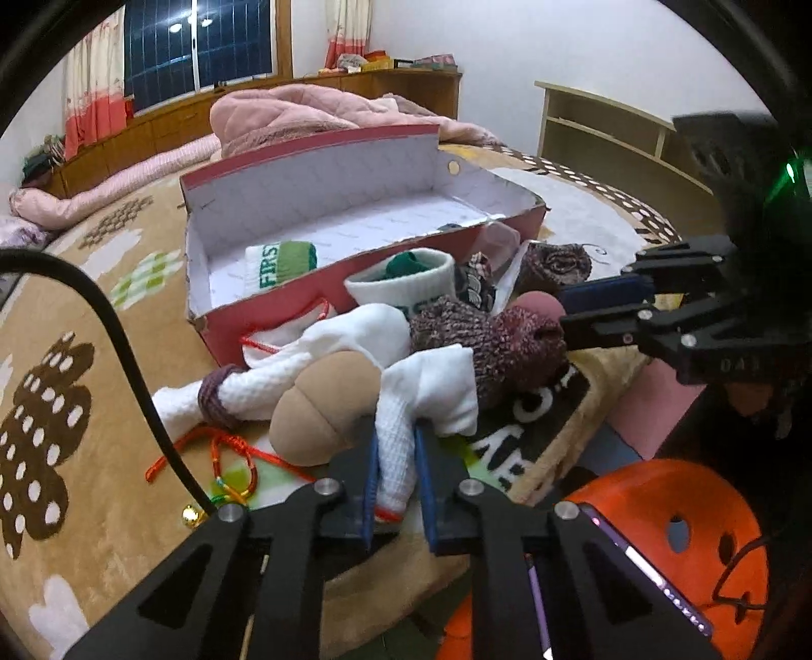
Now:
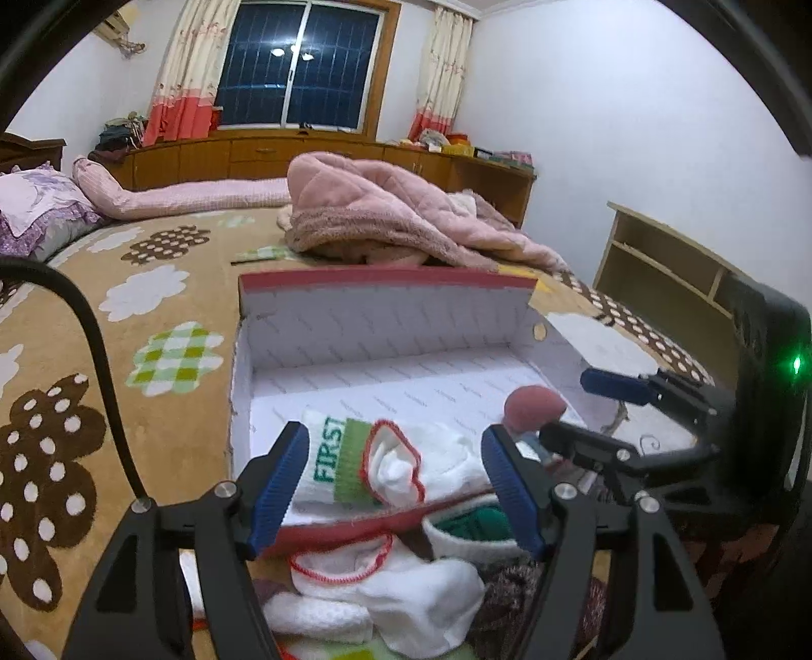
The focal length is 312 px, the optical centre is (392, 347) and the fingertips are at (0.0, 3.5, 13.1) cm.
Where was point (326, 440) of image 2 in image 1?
[265, 257]
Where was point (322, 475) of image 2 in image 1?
[266, 281]
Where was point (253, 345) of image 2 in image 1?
[202, 230]
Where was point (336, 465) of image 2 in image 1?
[276, 270]
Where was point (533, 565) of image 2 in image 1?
[449, 300]
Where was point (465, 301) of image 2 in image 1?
[376, 154]
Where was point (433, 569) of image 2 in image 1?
[361, 308]
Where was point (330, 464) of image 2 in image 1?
[271, 270]
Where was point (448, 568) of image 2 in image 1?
[373, 307]
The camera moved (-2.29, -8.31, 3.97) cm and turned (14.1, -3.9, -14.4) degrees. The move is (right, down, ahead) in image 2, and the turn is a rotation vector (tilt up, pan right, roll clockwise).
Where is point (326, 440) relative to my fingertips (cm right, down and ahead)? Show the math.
Same point in image 1: (265, 257)
Lens distortion: too large to triangulate
Depth ~ 16.9 cm
Right of the camera ~ -3.8 cm
Down from the camera ~ 5.3 cm
From the fingertips = (right, down, depth) - fingertips = (-3.8, 5.3, 16.9) - (0.0, 3.5, 13.1) = (-3.8, 1.8, 3.8) cm
Would closing now pinch that exact spot? no
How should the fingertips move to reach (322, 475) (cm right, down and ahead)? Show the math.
Same point in image 1: (266, 281)
Lens distortion: too large to triangulate
Depth ~ 15.7 cm
Right of the camera ~ -3.8 cm
Down from the camera ~ 7.0 cm
From the fingertips = (right, down, depth) - fingertips = (-3.8, 7.0, 15.7) - (0.0, 3.5, 13.1) = (-3.8, 3.5, 2.6) cm
Would closing now pinch that exact spot? no
